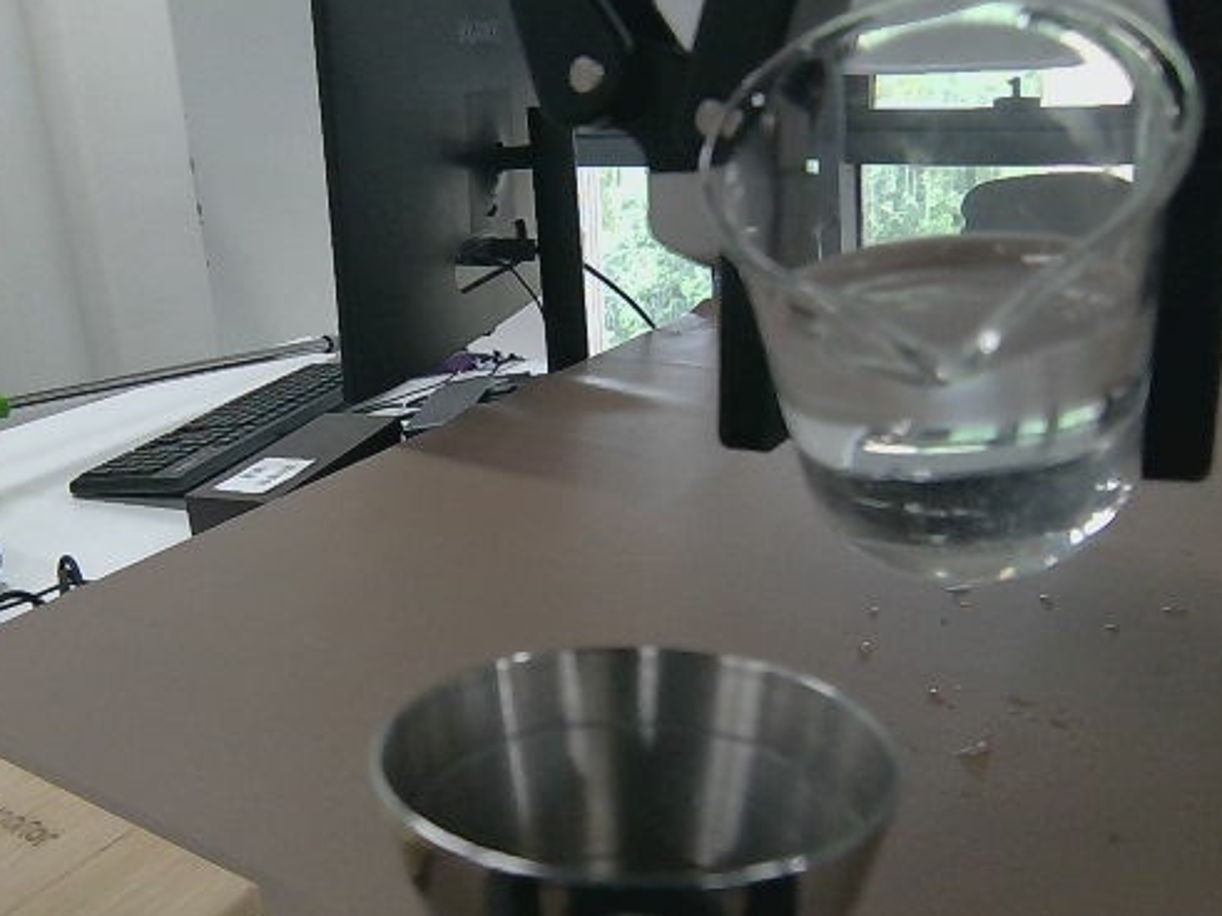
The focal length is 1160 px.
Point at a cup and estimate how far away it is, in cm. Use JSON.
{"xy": [939, 180], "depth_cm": 12.9}
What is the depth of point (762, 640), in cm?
56.6
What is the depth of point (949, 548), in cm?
14.2
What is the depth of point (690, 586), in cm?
62.9
